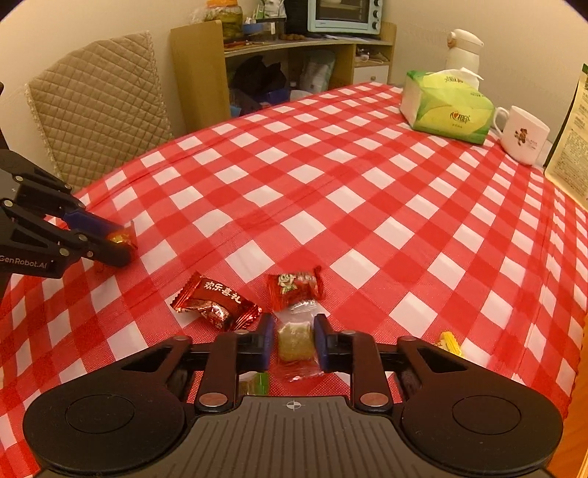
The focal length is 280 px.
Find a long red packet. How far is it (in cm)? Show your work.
Location: (217, 305)
Edges: (209, 322), (226, 285)
Span in the image = sqrt((226 - 209)^2 + (322 - 285)^2) = 41 px
True span: about 2.6 cm
Distance = focal length * true span / span in the image = 280 * 2.6 / 41 = 17.8 cm
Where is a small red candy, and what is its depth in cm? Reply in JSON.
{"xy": [296, 289], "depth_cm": 16.1}
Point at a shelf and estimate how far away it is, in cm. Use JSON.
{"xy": [287, 62], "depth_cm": 108.1}
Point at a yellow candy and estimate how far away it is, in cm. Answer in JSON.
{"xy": [450, 342], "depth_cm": 15.6}
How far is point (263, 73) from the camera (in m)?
0.980
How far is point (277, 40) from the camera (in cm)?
74.9
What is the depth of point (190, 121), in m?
0.984
